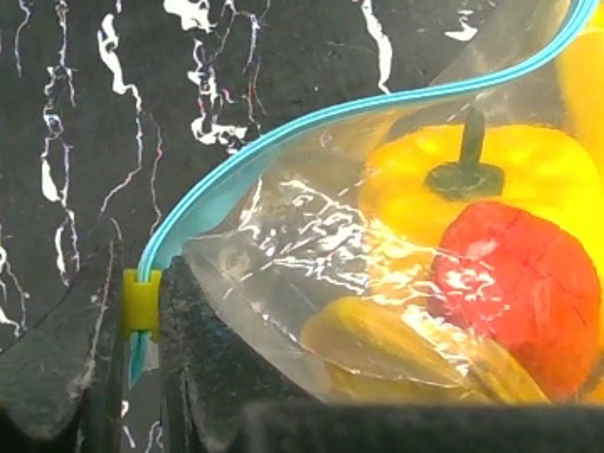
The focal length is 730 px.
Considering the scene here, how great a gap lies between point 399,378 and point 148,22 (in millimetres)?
303

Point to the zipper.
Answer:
(396,100)

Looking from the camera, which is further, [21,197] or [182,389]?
[21,197]

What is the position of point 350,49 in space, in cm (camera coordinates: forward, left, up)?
(36.4, -2.3, 8.7)

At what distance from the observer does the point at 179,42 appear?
0.392 meters

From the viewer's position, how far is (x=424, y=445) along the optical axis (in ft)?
0.114

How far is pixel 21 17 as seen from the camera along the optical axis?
428mm

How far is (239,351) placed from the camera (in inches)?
3.64

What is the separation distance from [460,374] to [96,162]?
28.7 cm

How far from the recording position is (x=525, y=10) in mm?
336

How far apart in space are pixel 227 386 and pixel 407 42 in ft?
0.988

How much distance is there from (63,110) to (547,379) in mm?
321

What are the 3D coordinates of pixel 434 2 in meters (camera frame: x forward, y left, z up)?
(0.356, -0.061, 0.106)

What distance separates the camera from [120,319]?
115 millimetres

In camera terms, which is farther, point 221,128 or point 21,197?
point 21,197

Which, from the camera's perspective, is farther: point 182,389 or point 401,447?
point 182,389

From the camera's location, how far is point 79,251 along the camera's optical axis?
390 mm

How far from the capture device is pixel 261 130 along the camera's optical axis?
1.213ft
